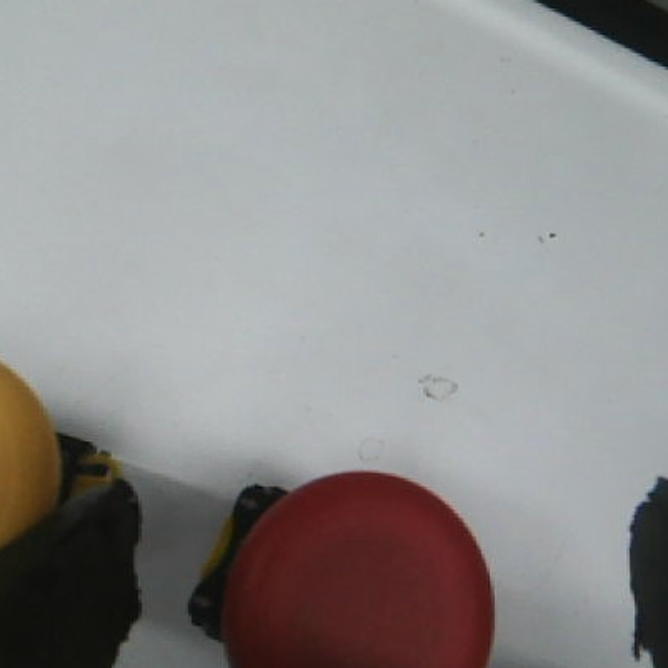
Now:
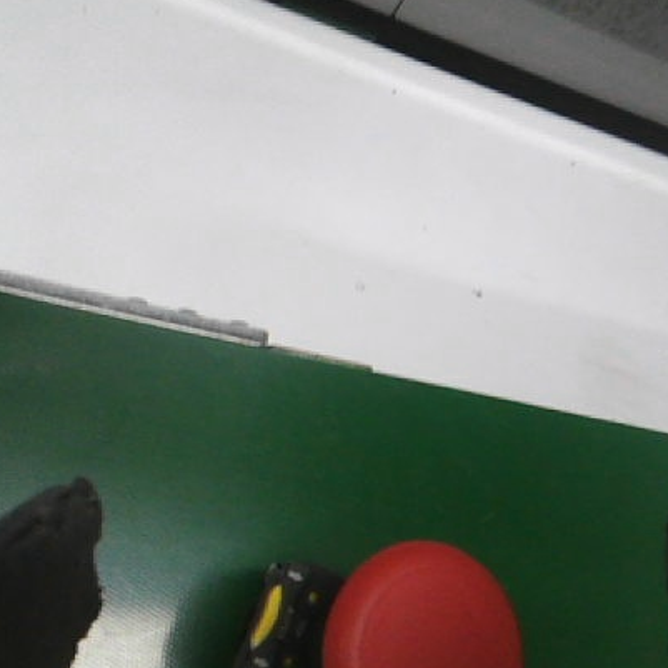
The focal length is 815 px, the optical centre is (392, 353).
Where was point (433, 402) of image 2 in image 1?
out of view
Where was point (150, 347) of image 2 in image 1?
out of view
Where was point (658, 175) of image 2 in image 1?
out of view
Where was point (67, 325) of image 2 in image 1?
out of view
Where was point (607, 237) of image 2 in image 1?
out of view
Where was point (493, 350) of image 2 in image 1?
out of view
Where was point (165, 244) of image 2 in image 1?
out of view
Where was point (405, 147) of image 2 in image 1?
out of view
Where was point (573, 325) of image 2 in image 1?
out of view
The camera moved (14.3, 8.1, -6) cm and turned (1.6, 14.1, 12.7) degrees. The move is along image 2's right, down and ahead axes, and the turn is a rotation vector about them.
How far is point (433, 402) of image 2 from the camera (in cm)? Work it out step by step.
In image 1: out of view, so can't triangulate
Depth by eye ~ 24.0 cm
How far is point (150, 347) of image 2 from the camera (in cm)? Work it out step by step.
In image 1: out of view, so can't triangulate
Depth by eye ~ 21.0 cm
